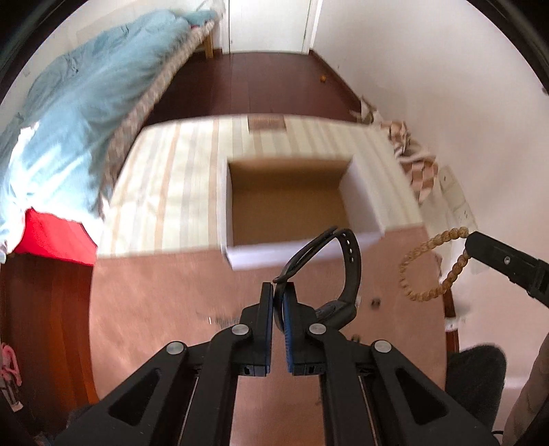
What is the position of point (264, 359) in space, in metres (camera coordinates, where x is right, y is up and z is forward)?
(-0.004, -0.047, 0.068)

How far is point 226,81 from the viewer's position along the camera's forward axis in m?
1.270

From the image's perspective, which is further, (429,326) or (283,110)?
(283,110)

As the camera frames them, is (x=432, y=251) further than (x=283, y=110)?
No

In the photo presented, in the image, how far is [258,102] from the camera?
114.6cm

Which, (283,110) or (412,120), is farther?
(283,110)

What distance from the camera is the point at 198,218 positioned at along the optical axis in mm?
289

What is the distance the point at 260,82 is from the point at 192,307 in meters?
1.597

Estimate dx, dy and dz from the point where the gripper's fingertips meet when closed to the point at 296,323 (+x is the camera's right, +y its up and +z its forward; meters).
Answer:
(0.009, -0.004, -0.047)

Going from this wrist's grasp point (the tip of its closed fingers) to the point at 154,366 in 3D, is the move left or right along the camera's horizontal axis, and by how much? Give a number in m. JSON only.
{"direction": "left", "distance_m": 0.041}

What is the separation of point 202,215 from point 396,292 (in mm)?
306

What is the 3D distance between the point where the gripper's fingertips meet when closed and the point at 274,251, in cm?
9.5

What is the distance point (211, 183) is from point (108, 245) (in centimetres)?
19.9

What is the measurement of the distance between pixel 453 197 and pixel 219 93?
1.485 m

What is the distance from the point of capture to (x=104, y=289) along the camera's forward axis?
0.227 m

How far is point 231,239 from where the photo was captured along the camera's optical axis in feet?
0.801

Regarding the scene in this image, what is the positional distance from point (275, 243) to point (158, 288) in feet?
0.558

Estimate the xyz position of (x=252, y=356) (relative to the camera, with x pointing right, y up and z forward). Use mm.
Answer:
(-9, -46, 69)

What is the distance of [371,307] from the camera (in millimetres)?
255

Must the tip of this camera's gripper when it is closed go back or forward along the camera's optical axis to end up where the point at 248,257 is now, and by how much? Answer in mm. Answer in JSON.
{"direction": "forward", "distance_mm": 103}

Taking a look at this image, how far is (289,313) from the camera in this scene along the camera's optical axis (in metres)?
0.090

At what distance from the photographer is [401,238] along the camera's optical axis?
0.305 m

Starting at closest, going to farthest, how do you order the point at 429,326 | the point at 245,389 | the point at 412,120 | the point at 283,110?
the point at 245,389
the point at 429,326
the point at 412,120
the point at 283,110

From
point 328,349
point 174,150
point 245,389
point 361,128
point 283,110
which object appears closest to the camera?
point 328,349

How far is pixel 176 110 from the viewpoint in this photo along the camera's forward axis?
1085mm

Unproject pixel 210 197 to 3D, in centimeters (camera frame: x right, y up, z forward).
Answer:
(-10.0, 5.4, 30.5)

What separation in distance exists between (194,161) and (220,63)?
189.4 cm
